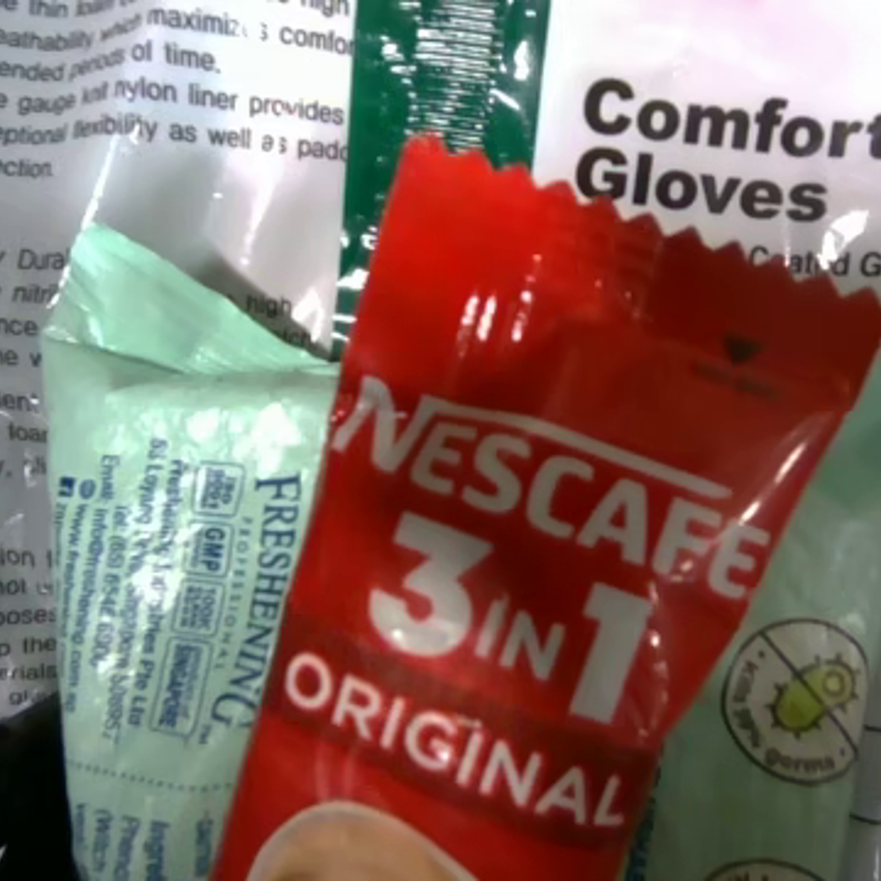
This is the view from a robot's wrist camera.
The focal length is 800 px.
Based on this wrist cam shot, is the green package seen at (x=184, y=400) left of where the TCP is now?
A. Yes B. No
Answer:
A. Yes
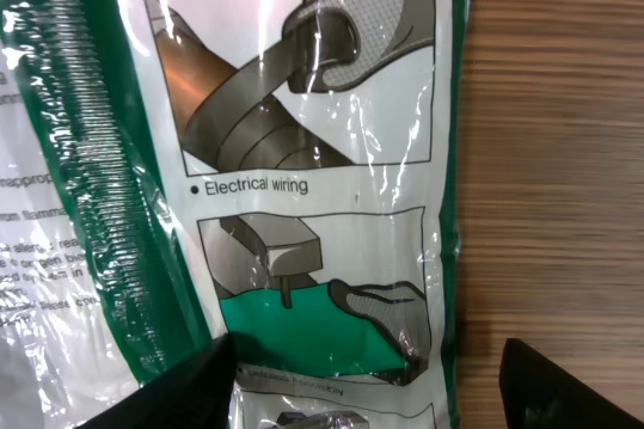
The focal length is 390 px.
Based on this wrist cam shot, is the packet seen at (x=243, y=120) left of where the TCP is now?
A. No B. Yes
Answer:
B. Yes
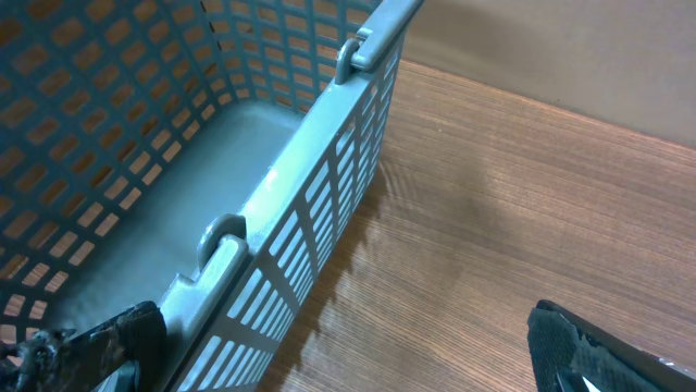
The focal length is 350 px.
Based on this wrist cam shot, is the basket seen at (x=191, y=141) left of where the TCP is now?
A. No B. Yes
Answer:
B. Yes
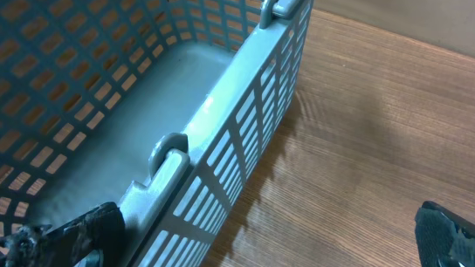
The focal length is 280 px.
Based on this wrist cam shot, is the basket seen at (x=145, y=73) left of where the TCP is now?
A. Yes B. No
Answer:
A. Yes
